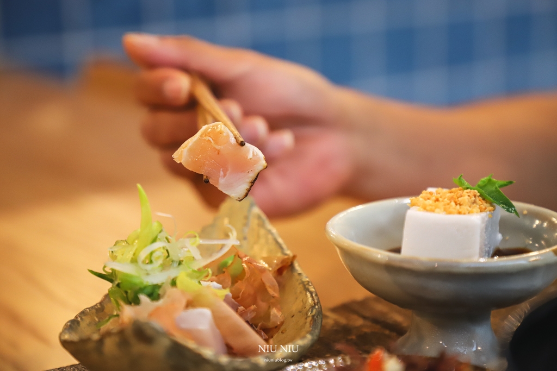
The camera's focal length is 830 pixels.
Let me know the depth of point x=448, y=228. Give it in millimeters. Somewhere near 324 mm.
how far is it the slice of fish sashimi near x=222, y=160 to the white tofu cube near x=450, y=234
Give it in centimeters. Around 9.4 cm.
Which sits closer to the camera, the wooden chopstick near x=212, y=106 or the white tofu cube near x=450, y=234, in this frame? The white tofu cube is closer to the camera.
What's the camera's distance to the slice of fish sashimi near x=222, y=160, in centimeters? Depth: 32.0 cm.
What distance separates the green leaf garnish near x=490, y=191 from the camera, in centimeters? Close to 34.2 cm.
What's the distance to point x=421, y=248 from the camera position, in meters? The depth is 0.329 m.
